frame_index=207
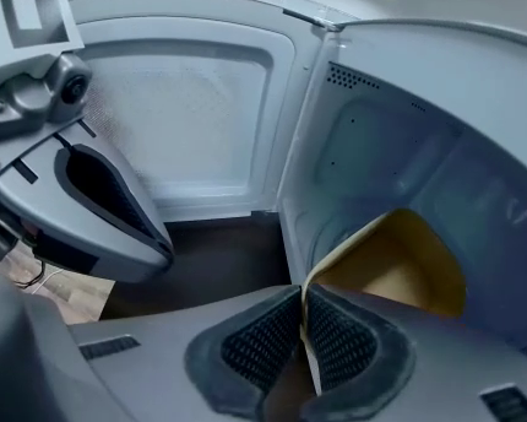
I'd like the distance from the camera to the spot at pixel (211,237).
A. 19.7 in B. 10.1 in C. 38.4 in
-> B.
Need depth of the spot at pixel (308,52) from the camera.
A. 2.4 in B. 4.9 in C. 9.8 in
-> B.
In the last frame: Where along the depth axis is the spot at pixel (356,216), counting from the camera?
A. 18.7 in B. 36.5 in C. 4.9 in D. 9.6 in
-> D.
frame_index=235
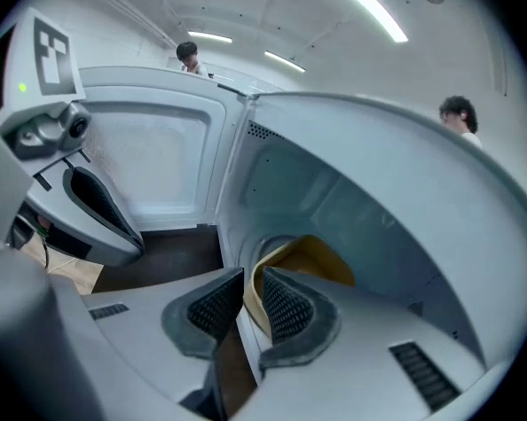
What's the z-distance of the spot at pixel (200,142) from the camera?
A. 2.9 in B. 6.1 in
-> B.
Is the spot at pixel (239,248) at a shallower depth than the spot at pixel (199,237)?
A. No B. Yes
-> B.
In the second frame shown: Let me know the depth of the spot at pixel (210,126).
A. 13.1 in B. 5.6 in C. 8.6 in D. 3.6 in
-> B.
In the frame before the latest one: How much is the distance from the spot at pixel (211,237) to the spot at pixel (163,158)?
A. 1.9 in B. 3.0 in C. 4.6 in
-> C.
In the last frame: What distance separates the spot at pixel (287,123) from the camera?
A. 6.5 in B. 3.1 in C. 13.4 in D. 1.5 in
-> B.
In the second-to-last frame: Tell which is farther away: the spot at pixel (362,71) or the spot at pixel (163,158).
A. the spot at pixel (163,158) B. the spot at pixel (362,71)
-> A.
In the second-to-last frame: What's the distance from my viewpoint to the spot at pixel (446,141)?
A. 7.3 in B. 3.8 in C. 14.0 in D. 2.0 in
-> A.
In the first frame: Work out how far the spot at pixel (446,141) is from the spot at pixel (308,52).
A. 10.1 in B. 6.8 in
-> A.
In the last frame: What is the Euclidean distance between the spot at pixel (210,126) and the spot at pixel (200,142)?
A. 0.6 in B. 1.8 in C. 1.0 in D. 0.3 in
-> C.
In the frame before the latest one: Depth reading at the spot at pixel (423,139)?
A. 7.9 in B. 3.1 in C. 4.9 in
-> A.
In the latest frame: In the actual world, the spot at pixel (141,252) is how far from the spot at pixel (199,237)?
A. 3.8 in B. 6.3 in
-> B.
